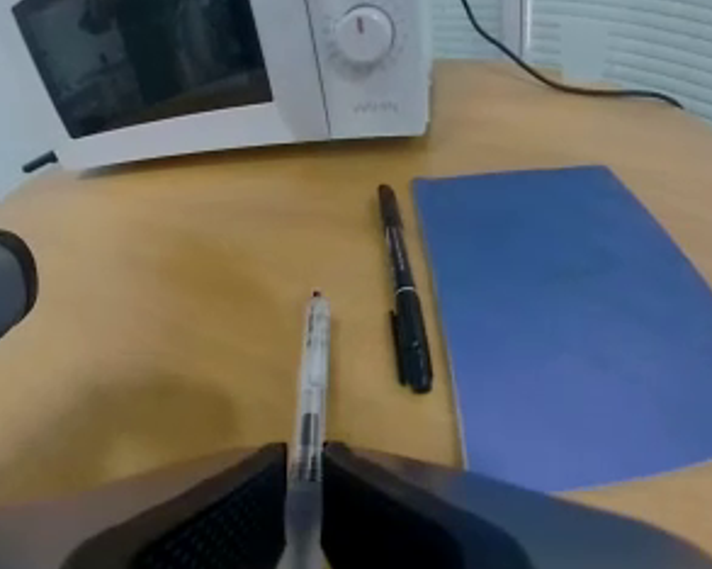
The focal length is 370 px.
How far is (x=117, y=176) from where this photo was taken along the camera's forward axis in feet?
1.185

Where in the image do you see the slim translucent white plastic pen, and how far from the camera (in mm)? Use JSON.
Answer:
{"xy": [307, 380], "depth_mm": 144}

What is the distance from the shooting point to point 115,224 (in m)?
0.278

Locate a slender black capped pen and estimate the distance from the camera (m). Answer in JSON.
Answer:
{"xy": [402, 285], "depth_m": 0.175}

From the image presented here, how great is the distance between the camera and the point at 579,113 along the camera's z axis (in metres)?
0.335

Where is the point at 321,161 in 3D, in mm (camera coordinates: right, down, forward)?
(-28, -106, 304)

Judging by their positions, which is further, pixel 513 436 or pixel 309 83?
pixel 309 83

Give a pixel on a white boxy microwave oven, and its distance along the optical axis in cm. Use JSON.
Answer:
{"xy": [215, 1], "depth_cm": 21.8}

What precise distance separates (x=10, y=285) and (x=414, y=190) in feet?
0.754

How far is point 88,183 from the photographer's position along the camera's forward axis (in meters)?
0.365

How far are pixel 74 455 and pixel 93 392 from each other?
35mm

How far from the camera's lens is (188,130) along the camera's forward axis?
30.3 cm

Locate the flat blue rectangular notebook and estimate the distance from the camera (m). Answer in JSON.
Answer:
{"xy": [594, 322], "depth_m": 0.153}

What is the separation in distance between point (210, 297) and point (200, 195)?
13.5cm

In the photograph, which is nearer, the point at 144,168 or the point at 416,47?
the point at 416,47

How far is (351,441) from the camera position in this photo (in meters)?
0.132

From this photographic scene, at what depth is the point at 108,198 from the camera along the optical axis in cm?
32.3

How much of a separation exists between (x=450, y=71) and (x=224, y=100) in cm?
35.9

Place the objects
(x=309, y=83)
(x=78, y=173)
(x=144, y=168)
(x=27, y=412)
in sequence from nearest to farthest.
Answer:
(x=27, y=412) < (x=309, y=83) < (x=144, y=168) < (x=78, y=173)

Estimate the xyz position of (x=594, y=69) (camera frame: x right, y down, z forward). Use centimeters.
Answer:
(32.0, -27.4, 40.1)

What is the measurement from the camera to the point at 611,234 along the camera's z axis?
0.193 metres
